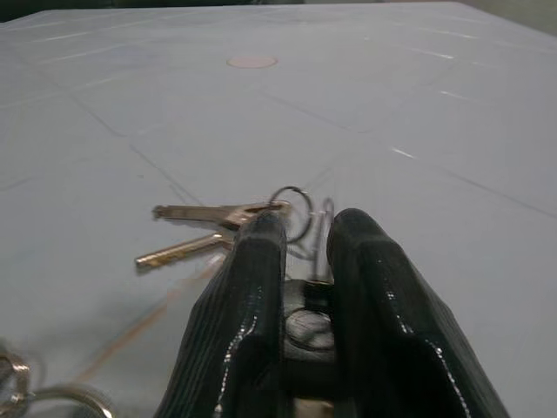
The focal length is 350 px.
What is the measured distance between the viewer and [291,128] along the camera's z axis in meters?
0.216

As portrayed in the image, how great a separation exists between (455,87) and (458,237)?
0.628 ft

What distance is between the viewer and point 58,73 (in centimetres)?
30.7

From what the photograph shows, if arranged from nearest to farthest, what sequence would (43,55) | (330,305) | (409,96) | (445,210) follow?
(330,305), (445,210), (409,96), (43,55)

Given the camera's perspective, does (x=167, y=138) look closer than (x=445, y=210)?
No

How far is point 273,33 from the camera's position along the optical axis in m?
0.436

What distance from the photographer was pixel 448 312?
0.211 ft

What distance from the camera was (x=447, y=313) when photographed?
0.064 meters

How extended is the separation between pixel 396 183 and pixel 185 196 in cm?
9.8

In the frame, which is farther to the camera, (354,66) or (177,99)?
(354,66)

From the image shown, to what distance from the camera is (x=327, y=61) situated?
1.095ft

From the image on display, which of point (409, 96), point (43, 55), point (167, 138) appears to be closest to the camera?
point (167, 138)

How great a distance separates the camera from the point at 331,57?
34.9 centimetres

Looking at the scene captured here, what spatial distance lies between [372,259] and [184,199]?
0.107 m

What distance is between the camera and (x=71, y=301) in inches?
4.59

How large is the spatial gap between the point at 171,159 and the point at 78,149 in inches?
2.15

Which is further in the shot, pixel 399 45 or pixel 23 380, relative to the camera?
pixel 399 45

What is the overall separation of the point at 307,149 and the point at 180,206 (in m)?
0.078

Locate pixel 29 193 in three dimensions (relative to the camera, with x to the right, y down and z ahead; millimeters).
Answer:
(-113, -5, 162)

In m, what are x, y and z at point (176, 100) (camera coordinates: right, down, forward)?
(-0.072, -0.073, 0.251)

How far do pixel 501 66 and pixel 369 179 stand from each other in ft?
0.841

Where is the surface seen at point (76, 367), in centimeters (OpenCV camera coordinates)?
(-5.6, 4.6, 9.9)

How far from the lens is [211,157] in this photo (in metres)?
0.187
